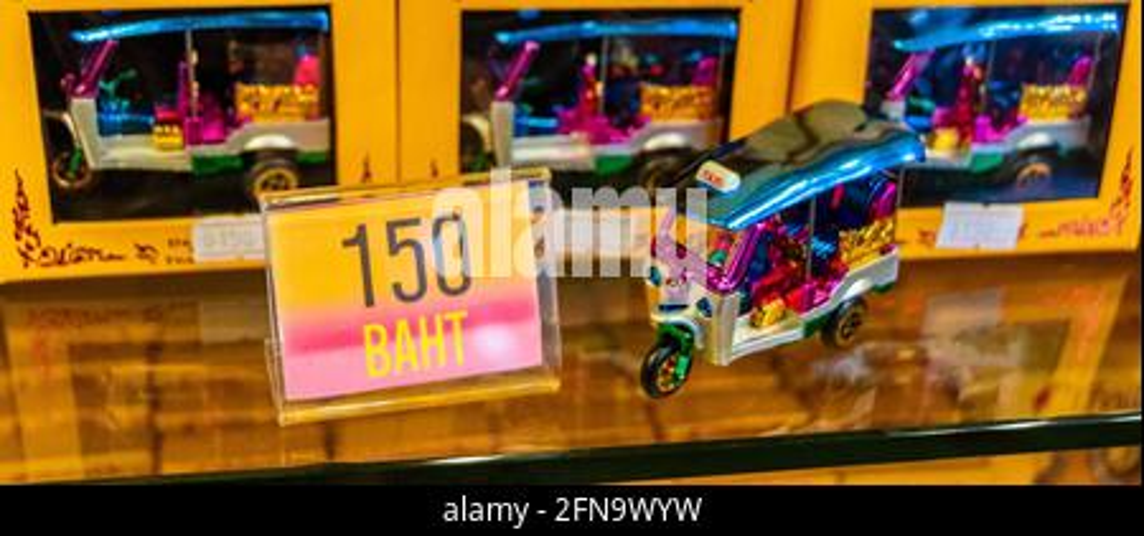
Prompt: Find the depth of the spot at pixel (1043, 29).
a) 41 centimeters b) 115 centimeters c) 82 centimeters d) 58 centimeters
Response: c

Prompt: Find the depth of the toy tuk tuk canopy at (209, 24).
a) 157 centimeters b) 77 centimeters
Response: b

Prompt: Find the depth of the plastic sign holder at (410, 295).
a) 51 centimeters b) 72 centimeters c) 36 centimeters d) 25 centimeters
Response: b

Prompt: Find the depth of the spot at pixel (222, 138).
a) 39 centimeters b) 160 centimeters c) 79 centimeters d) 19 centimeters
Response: c

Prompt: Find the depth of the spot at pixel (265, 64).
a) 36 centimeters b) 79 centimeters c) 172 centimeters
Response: b

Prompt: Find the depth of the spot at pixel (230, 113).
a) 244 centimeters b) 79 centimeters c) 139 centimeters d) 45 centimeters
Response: b

